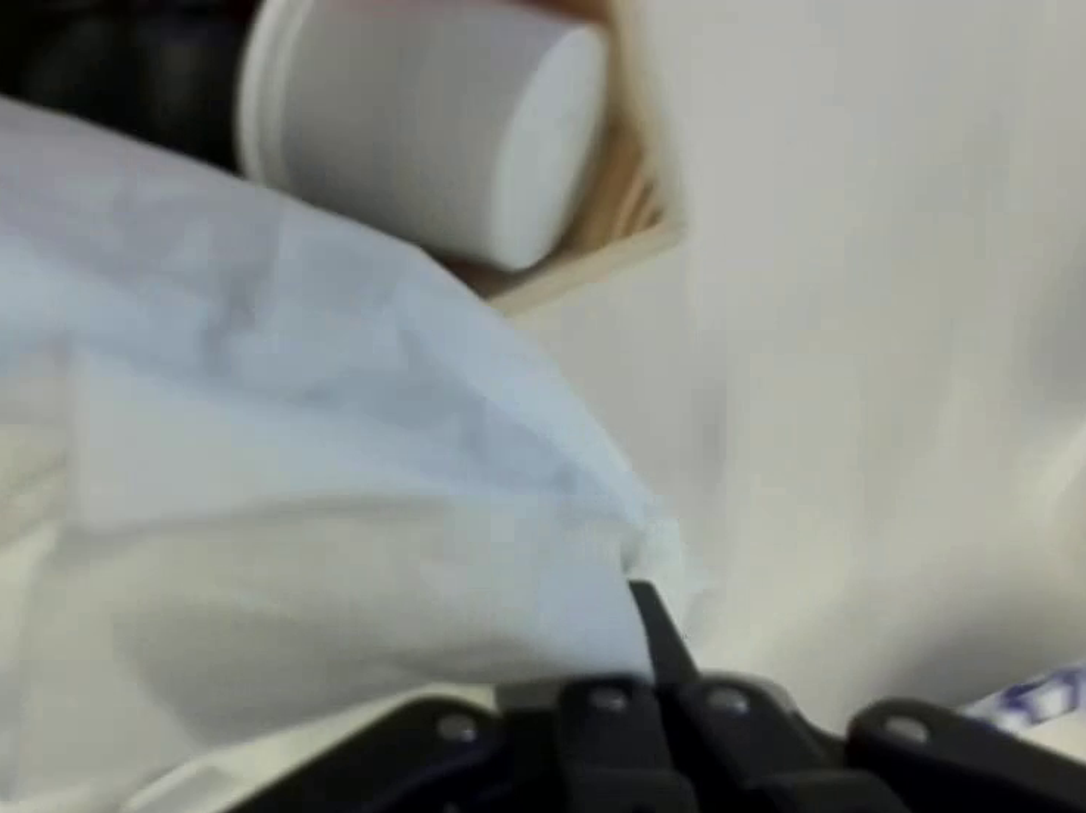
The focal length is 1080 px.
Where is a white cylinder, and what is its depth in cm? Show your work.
Pixel: (397, 127)
Opposite edges: (240, 64), (590, 158)
Size in the image = √((590 − 240)² + (158 − 64)²) = 362 px
Real size ≈ 5.5 cm
Depth = focal length × real size / size in the image = 1080 × 5.5 / 362 = 16.4 cm
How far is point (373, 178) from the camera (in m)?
0.16
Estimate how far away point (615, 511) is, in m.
0.14
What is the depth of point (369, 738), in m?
0.12
